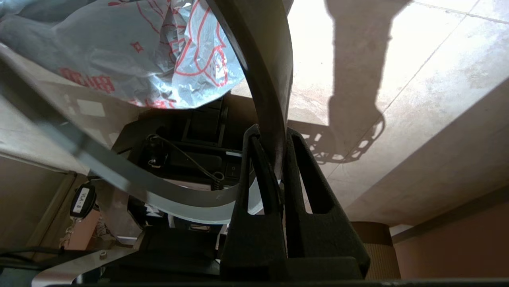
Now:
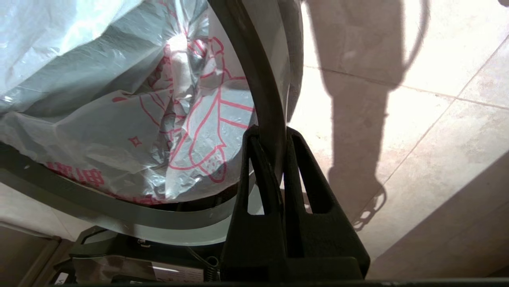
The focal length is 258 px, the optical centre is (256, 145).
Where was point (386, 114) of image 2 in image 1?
[390, 38]
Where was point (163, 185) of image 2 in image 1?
[170, 91]
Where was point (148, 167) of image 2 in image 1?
[154, 74]
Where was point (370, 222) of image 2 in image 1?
[368, 151]
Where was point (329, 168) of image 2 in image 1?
[330, 96]
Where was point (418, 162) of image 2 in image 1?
[420, 89]
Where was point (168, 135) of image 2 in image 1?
[170, 46]
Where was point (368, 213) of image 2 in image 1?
[366, 142]
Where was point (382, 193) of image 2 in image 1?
[381, 121]
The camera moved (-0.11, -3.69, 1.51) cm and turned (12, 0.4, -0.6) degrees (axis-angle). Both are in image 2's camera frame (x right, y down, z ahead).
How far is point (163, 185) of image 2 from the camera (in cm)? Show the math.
In image 1: (170, 91)
Lens distortion: small
Corrected for the turn = (170, 91) rotated by (-12, -0.4, 0.6) degrees = (170, 145)
Disparity in y = 145 - 185 = -40 px
Pixels from centre = 145 - 145 = 0 px
Depth = (focal length · move down - pixels from centre · move ahead) / disparity = (258 · (-3.69) - 0 · 1.51) / (-40) = (-952.02 - 0) / (-40) = -952.02 / (-40) = 23.8 cm
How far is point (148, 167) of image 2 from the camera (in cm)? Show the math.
In image 1: (154, 74)
Lens distortion: small
Corrected for the turn = (154, 74) rotated by (-12, -0.4, 0.6) degrees = (156, 129)
Disparity in y = 129 - 167 = -38 px
Pixels from centre = 129 - 145 = -16 px
Depth = (focal length · move down - pixels from centre · move ahead) / disparity = (258 · (-3.69) - (-16) · 1.51) / (-38) = (-952.02 - (-24.16)) / (-38) = -927.86 / (-38) = 24.4 cm
